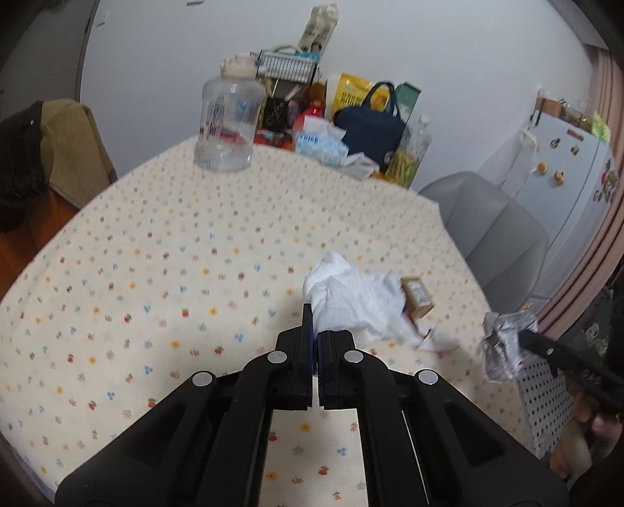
Of the torn red-and-white carton scrap at (x=429, y=339) and the tissue box at (x=320, y=146), the more remote from the camera is the tissue box.
The camera sees the flowered tablecloth at (x=156, y=273) at a depth of 20.5 centimetres.
The z-distance from the camera to the crumpled white tissue at (x=351, y=300) is 12.9 centimetres.
Of the surface at (x=131, y=383) and the navy bag at (x=371, y=127), the camera is closer to the surface at (x=131, y=383).
As far as I can tell, the surface at (x=309, y=110) is 62.6 centimetres from the camera.
The distance from the camera to the surface at (x=374, y=250) is 34.8 centimetres.
